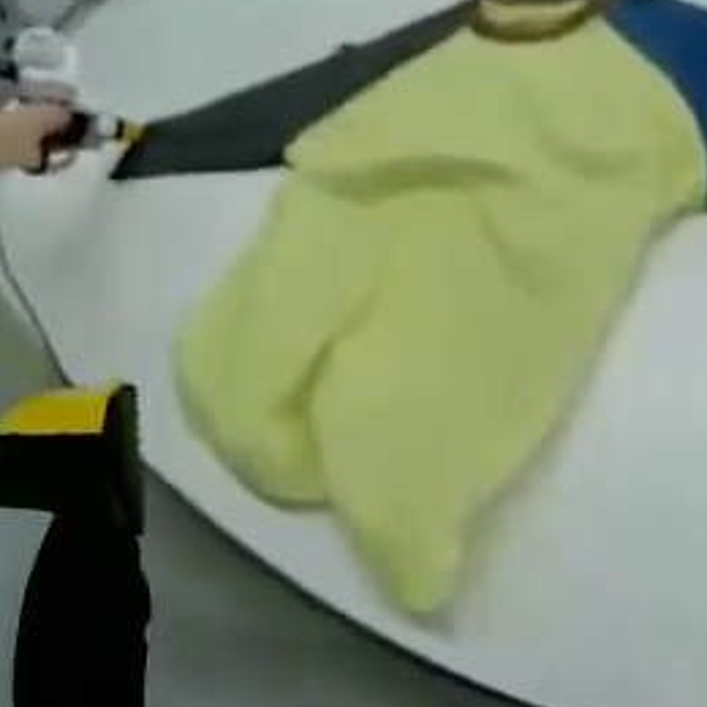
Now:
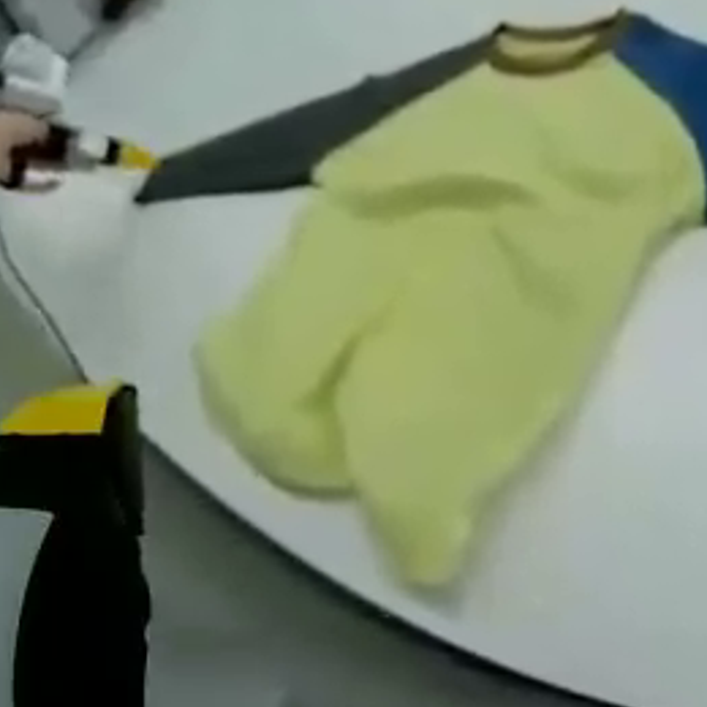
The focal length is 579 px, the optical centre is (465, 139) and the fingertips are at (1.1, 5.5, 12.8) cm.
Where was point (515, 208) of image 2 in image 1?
[502, 189]
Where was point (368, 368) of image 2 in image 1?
[347, 368]
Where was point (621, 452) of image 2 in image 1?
[618, 456]
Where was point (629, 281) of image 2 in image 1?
[626, 272]
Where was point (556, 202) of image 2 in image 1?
[545, 183]
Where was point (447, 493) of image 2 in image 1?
[434, 509]
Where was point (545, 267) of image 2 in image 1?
[535, 255]
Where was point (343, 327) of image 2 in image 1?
[322, 322]
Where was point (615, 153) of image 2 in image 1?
[609, 128]
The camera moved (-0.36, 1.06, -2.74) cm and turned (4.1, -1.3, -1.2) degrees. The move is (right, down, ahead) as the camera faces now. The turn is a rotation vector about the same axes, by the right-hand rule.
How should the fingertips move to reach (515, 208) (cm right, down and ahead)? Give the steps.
Same point in image 1: (502, 189)
Lens distortion: small
With the camera's turn undone = (502, 189) rotated by (-4.1, 1.3, 1.2) degrees = (514, 232)
Parallax in y = 232 - 208 = 24 px
Pixels from centre = 232 - 139 = 93 px
Depth = (focal length * move down - pixels from centre * move ahead) / parallax = (579 * 1.06 - 93 * (-2.74)) / 24 = (613.74 - (-254.82)) / 24 = 868.56 / 24 = 36.2 cm
Right of the camera = (x - centre x) * depth / focal length = (515 - 465) * 36.2 / 579 = 3.1 cm
Down from the camera = (y - centre y) * depth / focal length = (208 - 139) * 36.2 / 579 = 4.3 cm
Offset = (right, down, depth) - fingertips = (3.1, 4.3, 36.2) - (1.1, 5.5, 12.8) = (2.0, -1.2, 23.4) cm
Would closing now pinch that exact spot? no
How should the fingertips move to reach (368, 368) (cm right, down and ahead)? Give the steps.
Same point in image 1: (347, 368)
Lens distortion: significant, but it mostly cancels in the depth
With the camera's turn undone = (347, 368) rotated by (-4.1, 1.3, 1.2) degrees = (352, 414)
Parallax in y = 414 - 368 = 46 px
Pixels from centre = 414 - 139 = 275 px
Depth = (focal length * move down - pixels from centre * move ahead) / parallax = (579 * 1.06 - 275 * (-2.74)) / 46 = (613.74 - (-753.5)) / 46 = 1367.24 / 46 = 29.7 cm
Right of the camera: about -5.4 cm
Down from the camera: about 12.6 cm
Offset = (right, down, depth) - fingertips = (-5.4, 12.6, 29.7) - (1.1, 5.5, 12.8) = (-6.5, 7.1, 16.9) cm
Would closing now pinch that exact spot? no
